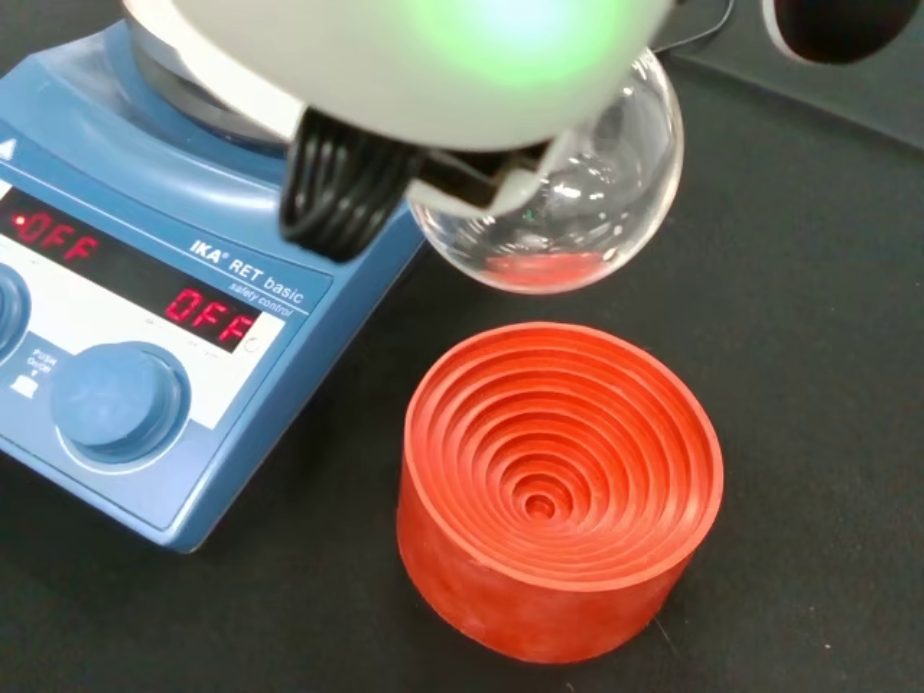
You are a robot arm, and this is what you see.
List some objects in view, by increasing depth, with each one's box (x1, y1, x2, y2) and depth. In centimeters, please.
1. blue hotplate stirrer: [0, 23, 423, 552]; 27.6 cm
2. red round flask stand: [398, 323, 723, 664]; 29.4 cm

